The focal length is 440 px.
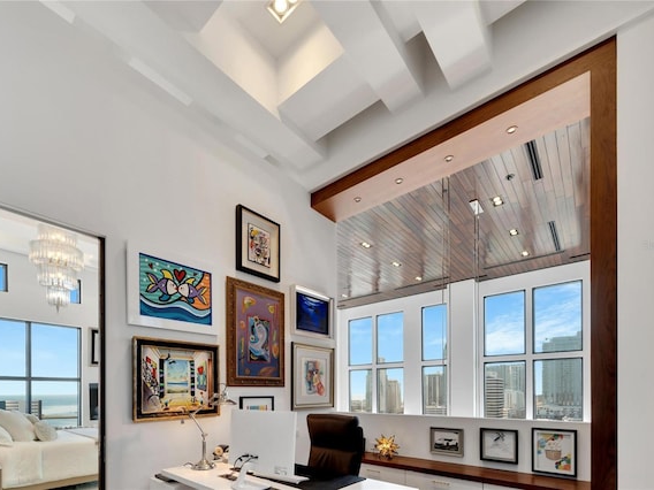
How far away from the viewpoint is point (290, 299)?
389 centimetres

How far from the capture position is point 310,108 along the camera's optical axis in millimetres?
3244

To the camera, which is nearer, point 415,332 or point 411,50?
point 411,50

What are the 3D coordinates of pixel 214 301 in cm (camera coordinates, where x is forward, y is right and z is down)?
(304, -78, 40)

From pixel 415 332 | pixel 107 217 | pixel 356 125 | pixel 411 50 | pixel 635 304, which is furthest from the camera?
pixel 415 332

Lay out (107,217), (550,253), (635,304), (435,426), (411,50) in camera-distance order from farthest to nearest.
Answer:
(550,253)
(435,426)
(411,50)
(107,217)
(635,304)

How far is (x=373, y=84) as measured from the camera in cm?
289

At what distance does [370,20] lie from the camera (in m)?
2.36

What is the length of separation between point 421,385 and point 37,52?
25.0ft

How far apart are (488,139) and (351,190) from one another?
1.26m

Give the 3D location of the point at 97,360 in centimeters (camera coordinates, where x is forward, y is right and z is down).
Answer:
(222, -117, 59)

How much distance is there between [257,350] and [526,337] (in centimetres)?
514

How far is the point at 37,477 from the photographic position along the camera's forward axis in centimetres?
188

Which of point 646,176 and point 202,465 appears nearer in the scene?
point 646,176

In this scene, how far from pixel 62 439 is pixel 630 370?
2.54m

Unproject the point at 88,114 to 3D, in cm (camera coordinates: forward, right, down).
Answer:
(237, -131, -71)

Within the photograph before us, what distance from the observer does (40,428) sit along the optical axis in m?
1.88

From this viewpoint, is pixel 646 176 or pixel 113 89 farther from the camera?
pixel 113 89

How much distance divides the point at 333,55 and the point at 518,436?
4.09 m

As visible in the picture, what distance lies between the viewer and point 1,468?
1750mm

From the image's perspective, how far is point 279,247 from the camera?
12.5 feet

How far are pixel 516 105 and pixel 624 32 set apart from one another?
23.8 inches

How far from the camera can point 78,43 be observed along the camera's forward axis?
236 cm
